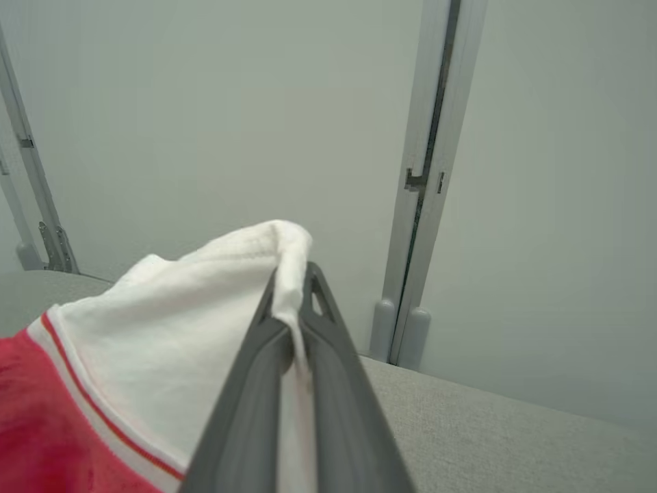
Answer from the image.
[request] Estimate the distance from the camera to pixel 13,244.
[A] 31.1in
[B] 67.2in
[reply] [A]
[request] What's the distance to pixel 116,161 from the camera position?
[A] 28.7in
[B] 9.3in
[C] 16.3in
[reply] [A]
[request] Pixel 534,314 or pixel 61,191, farther from camera?
[A] pixel 534,314
[B] pixel 61,191
[reply] [B]
[request] Depth reading at pixel 337,276?
[A] 27.5in
[B] 43.7in
[C] 10.9in
[D] 17.3in
[reply] [A]
[request] Can you measure pixel 61,191 to pixel 16,31?
[A] 6.9in
[B] 15.0in
[reply] [B]
